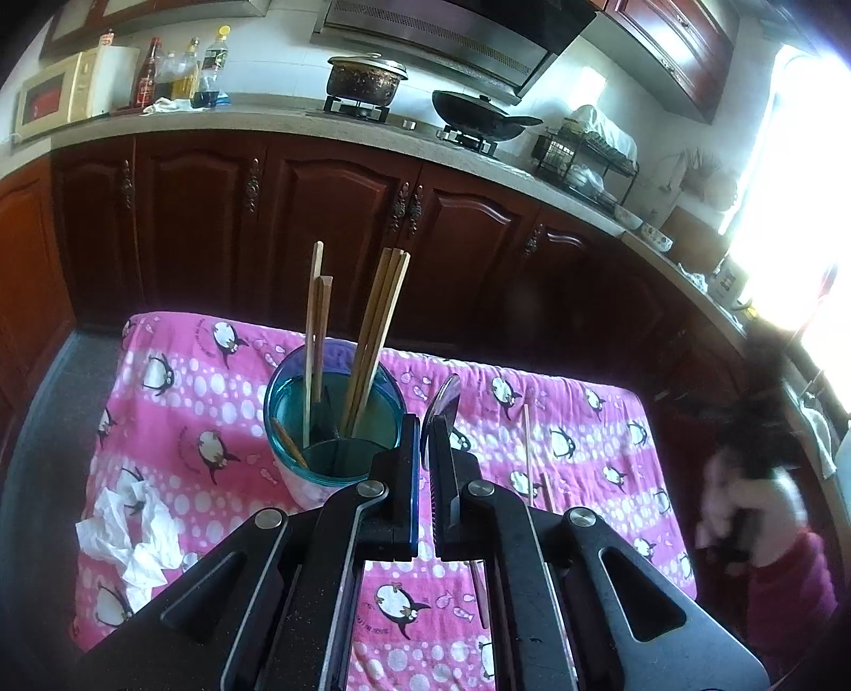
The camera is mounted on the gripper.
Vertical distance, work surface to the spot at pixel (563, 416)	1 inch
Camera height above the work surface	13 inches
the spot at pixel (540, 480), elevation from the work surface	0 inches
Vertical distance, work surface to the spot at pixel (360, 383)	5 inches
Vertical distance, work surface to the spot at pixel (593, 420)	1 inch
